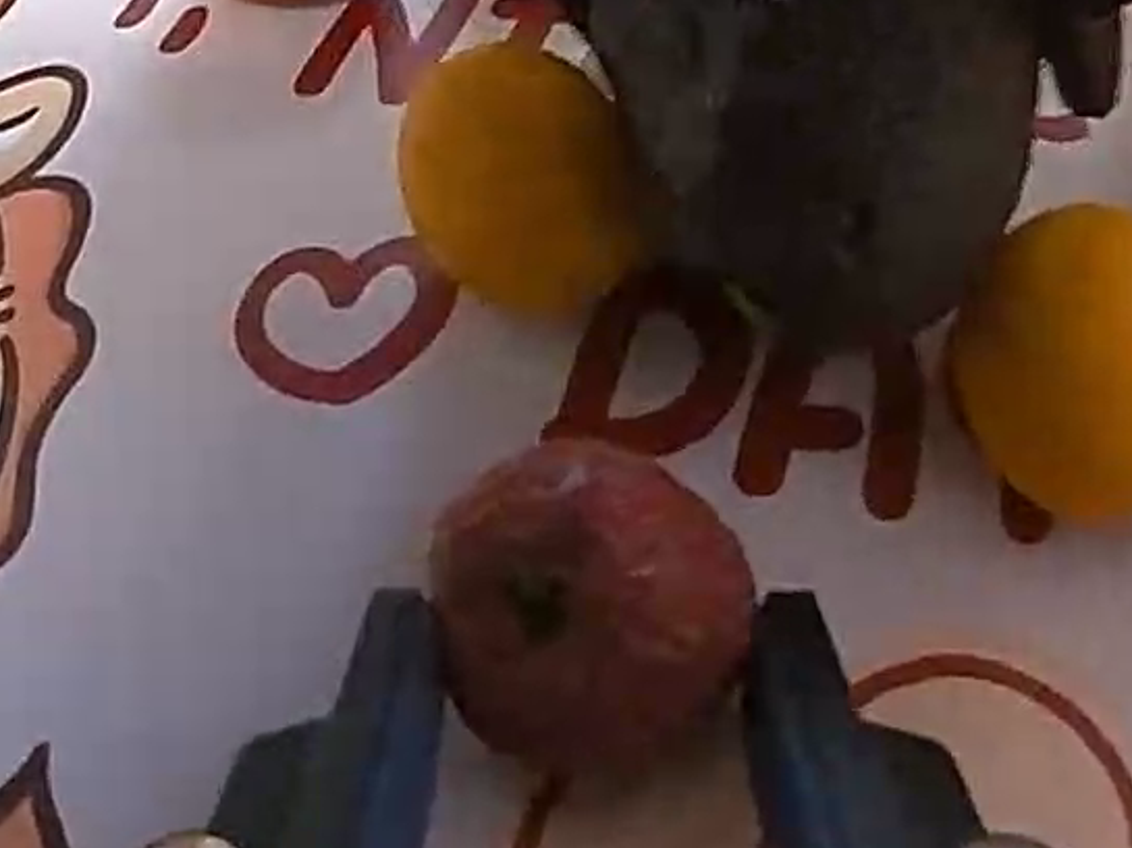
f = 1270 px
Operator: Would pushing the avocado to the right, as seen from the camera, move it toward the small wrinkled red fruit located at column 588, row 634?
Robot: no
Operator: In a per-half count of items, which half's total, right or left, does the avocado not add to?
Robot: left
